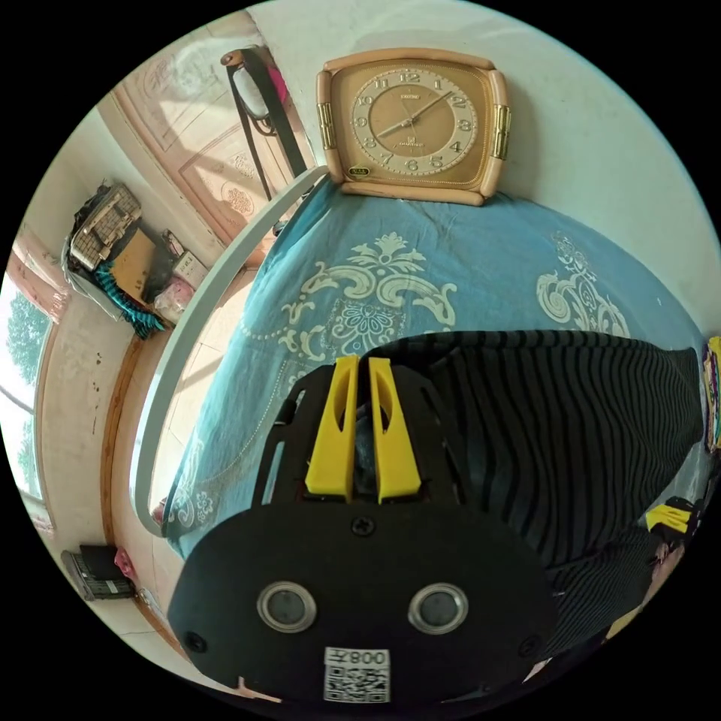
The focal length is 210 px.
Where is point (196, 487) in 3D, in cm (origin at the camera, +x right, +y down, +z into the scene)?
(-42.5, 30.3, 38.0)

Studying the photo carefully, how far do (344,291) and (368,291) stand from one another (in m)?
0.06

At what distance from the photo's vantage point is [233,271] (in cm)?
43.0

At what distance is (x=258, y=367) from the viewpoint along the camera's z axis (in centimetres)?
45.4

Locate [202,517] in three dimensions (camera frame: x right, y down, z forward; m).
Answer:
(-0.405, 0.374, 0.351)

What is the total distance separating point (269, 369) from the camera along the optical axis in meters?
0.45

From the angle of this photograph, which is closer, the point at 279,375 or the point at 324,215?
the point at 279,375

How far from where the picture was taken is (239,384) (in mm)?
450

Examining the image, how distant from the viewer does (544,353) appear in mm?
325

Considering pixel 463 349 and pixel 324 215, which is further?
pixel 324 215

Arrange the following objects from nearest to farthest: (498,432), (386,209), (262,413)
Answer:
(498,432) < (262,413) < (386,209)

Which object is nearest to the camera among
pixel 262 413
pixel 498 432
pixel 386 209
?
pixel 498 432

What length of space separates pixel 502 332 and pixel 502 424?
0.527 feet

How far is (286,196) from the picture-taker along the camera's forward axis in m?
0.49

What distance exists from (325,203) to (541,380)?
84.5cm

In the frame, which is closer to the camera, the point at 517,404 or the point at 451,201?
the point at 517,404

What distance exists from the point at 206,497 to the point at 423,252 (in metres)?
0.82

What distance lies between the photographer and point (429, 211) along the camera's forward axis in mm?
545

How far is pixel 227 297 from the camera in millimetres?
1881

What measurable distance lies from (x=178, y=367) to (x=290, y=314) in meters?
0.29

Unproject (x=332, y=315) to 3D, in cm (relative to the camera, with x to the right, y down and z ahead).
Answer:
(-7.3, -11.8, 47.0)

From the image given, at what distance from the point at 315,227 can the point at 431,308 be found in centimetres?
47.8

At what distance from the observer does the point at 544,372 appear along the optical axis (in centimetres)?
31.7
